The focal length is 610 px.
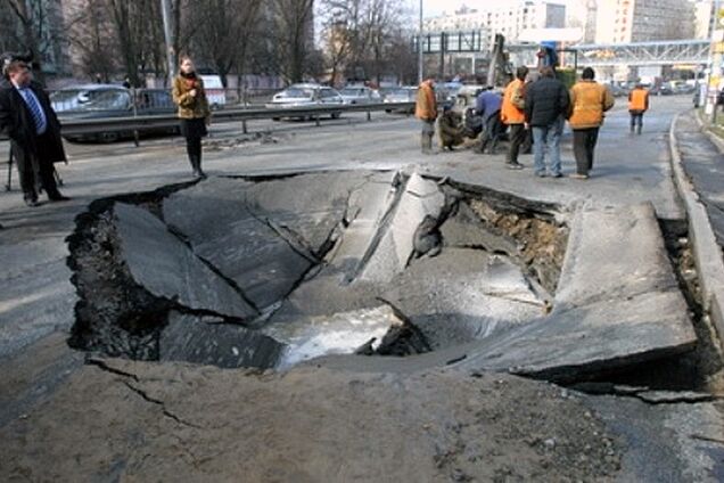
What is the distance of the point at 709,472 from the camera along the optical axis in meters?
2.72

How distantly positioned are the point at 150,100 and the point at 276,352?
14569 millimetres

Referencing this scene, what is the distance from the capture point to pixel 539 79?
9.48 meters

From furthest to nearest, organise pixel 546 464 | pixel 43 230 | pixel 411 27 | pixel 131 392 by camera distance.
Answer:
pixel 411 27 > pixel 43 230 > pixel 131 392 > pixel 546 464

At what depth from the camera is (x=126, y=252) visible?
6344mm

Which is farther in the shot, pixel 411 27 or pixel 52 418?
pixel 411 27

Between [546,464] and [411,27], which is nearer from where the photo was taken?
[546,464]

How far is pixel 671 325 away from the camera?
400 cm

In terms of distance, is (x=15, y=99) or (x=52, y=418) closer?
(x=52, y=418)

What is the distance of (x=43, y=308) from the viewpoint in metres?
4.72

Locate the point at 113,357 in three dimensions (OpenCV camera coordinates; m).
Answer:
(-1.75, 0.81, 4.29)

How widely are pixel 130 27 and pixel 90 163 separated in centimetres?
3265

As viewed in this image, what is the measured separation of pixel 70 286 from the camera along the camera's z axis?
5223 millimetres

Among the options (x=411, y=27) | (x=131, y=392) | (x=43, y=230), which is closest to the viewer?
(x=131, y=392)

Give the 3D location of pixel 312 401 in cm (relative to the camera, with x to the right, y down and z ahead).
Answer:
(-27, 88, 334)

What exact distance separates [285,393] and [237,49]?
158ft

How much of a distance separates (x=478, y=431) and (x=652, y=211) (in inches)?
202

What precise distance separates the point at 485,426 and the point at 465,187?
6.16m

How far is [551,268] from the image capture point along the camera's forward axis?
7.14m

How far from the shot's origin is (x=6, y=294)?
16.5 ft

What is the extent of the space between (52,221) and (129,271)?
1.96 meters

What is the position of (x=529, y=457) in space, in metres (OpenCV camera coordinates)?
(0.78, 1.00, 2.82)

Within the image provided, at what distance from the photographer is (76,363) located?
149 inches
